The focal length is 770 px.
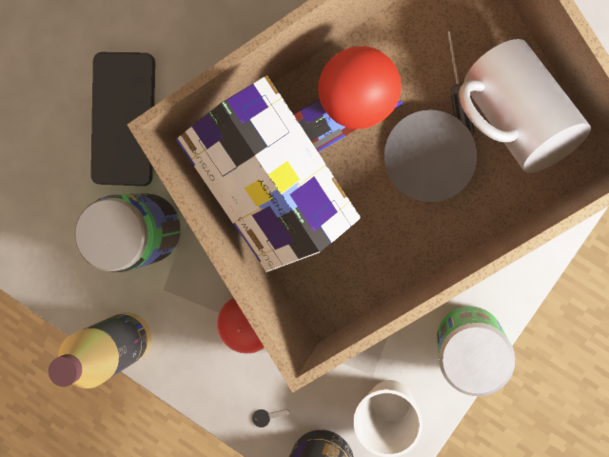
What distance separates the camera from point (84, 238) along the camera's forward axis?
31.59 inches

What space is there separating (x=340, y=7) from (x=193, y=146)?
0.642ft

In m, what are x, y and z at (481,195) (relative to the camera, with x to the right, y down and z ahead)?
(0.197, -0.036, 0.851)

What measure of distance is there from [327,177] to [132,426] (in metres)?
1.303

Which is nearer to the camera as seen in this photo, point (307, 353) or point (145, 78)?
point (307, 353)

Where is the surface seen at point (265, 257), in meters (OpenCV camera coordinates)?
(-0.038, 0.029, 0.756)

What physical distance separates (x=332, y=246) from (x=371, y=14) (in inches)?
10.30

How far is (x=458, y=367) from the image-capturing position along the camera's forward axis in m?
0.761

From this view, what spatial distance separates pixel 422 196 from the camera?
85.4 cm

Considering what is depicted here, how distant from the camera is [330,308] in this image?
2.903 ft

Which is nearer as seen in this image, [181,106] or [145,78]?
[181,106]

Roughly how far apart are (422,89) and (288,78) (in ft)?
0.499

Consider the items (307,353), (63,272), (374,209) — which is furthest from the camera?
(63,272)

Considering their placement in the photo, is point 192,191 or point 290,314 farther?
point 290,314

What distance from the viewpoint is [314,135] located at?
2.600 feet

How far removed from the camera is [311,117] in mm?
790

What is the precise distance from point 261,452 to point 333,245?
0.263 metres

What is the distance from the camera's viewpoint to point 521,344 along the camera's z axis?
1.681 metres

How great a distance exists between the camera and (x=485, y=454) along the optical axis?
5.604 feet

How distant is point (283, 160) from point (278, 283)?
0.219 meters

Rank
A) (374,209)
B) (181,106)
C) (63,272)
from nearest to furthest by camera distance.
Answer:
(181,106) → (374,209) → (63,272)

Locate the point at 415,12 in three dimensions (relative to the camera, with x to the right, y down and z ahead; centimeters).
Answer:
(12.3, -23.9, 85.0)

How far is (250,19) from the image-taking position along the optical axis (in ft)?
2.890
